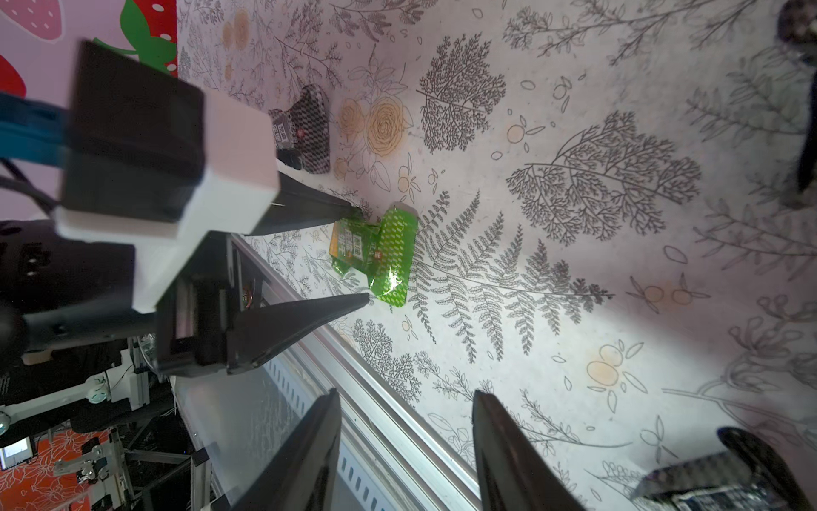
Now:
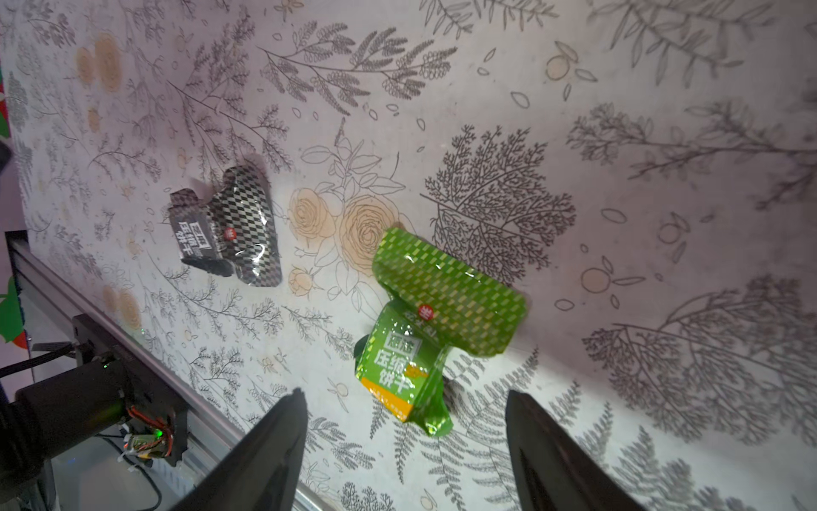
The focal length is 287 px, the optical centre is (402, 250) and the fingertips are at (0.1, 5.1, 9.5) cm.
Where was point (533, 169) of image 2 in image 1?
[482, 60]
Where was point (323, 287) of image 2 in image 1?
[354, 170]
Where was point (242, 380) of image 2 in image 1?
[299, 250]
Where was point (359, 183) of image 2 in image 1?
[381, 89]
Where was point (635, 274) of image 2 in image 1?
[539, 125]
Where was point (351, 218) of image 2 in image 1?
[374, 115]
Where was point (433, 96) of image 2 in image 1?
[427, 19]
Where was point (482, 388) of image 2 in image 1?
[444, 228]
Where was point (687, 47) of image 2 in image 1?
out of view
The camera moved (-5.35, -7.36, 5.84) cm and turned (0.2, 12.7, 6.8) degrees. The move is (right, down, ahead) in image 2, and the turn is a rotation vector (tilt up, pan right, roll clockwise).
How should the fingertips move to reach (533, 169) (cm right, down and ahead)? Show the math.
In image 1: (482, 60)
Lens distortion: small
With the camera's turn undone = (482, 60) rotated by (-0.2, -12.7, -6.8) degrees = (394, 62)
Disparity in x = 394 - 533 = -139 px
Pixels from centre = 394 - 402 = -8 px
Depth = (focal length * move right - pixels from centre * move ahead) / disparity = (287 * (-5.35) - (-8) * 5.84) / (-139) = (-1535.45 - (-46.72)) / (-139) = -1488.73 / (-139) = 10.7 cm
Right of the camera ~ 4.9 cm
Down from the camera ~ -2.8 cm
From the fingertips = (right, down, depth) - fingertips = (4.9, -2.8, 10.7) - (0.1, 5.1, 9.5) = (4.8, -7.9, 1.2) cm
Between the fingers? no
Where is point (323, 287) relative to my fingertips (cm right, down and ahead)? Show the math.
In image 1: (354, 170)
Lens distortion: small, but non-square pixels can throw off triangulation
Depth ~ 16.6 cm
Right of the camera = (x - centre x) * depth / focal length = (323 - 402) * 16.6 / 287 = -4.6 cm
Down from the camera = (y - centre y) * depth / focal length = (287 - 250) * 16.6 / 287 = 2.1 cm
From the fingertips = (right, down, depth) - fingertips = (-4.6, 2.1, 16.6) - (0.1, 5.1, 9.5) = (-4.7, -3.0, 7.1) cm
Between the fingers? no
